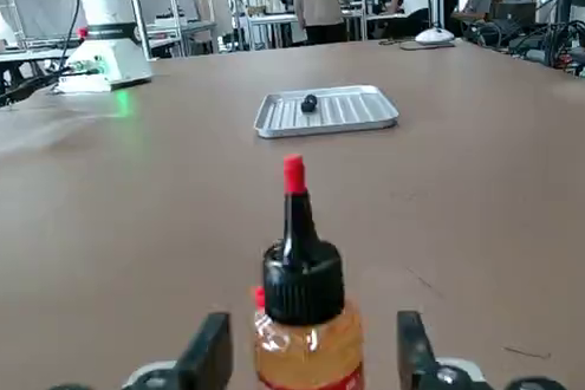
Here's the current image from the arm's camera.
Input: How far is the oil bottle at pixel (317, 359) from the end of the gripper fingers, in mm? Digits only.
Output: 37
